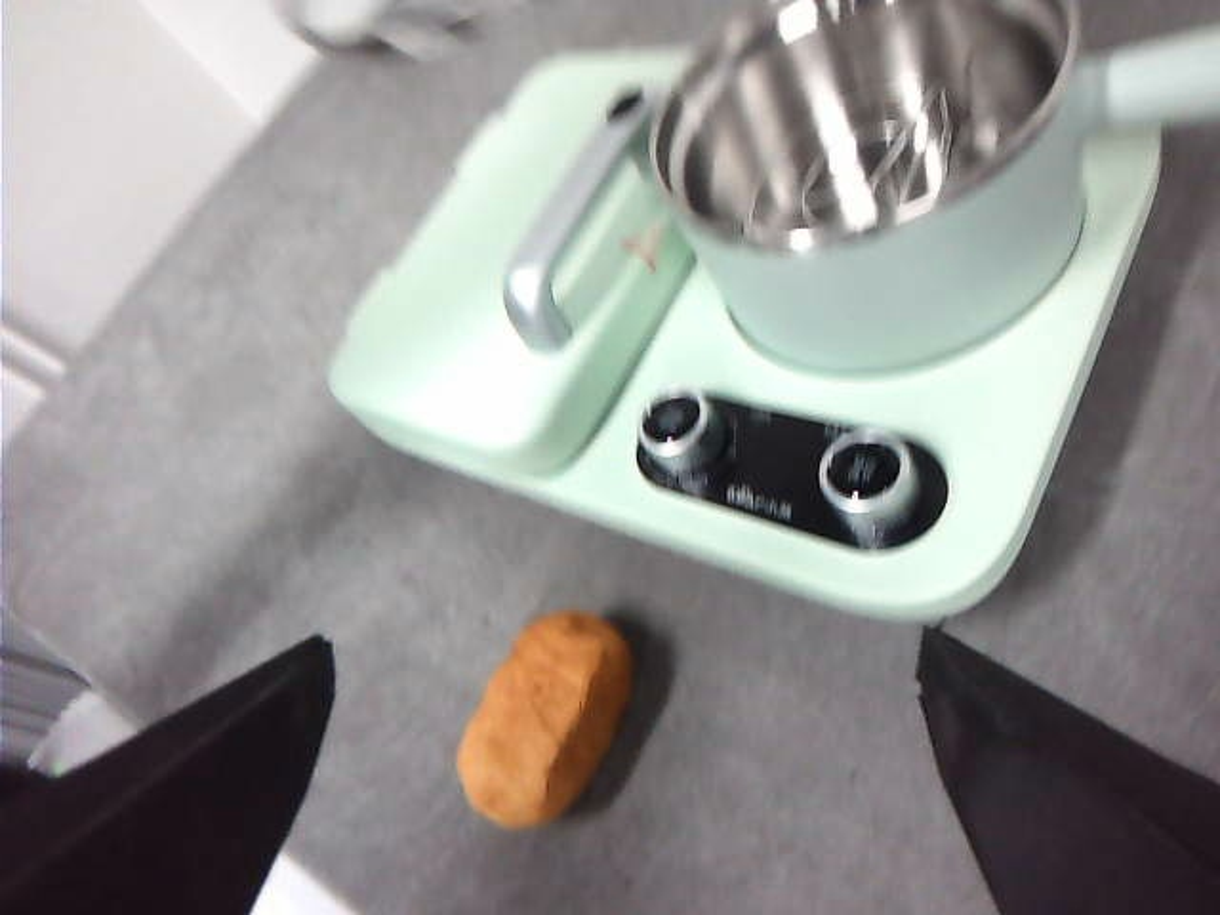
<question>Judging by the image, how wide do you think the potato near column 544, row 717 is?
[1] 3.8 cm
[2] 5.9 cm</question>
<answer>2</answer>
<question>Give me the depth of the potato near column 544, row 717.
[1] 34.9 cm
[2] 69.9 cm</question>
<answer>1</answer>
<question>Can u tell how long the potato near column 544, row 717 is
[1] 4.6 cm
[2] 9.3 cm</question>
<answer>2</answer>
